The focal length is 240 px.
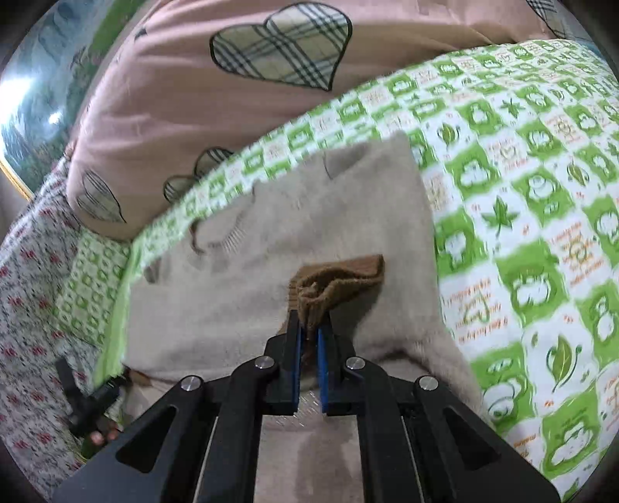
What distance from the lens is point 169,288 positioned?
0.295m

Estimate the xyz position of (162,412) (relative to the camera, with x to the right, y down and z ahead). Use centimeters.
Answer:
(-4.4, 4.7, 5.1)

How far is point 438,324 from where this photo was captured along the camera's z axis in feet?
0.330

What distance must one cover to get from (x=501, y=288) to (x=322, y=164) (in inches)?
7.00

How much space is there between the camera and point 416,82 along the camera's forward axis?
219mm

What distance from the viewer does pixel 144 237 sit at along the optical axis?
514 mm

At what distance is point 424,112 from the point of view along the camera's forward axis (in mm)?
186

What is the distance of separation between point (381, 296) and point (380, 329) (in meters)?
0.020

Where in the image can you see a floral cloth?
[27,309]

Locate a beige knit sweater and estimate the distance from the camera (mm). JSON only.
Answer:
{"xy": [309, 216], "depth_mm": 198}

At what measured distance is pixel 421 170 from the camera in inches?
6.74

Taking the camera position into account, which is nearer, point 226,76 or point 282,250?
point 282,250

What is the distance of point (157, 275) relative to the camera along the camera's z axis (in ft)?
1.082

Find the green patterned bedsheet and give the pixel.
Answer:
(534, 216)

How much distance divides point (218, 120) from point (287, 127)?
0.377 ft

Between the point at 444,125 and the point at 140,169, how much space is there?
50.6cm

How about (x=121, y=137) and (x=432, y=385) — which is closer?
(x=432, y=385)

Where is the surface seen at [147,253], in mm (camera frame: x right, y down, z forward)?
(-369, -7, 462)

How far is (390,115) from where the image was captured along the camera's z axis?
0.220 meters

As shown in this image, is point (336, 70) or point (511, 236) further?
point (336, 70)
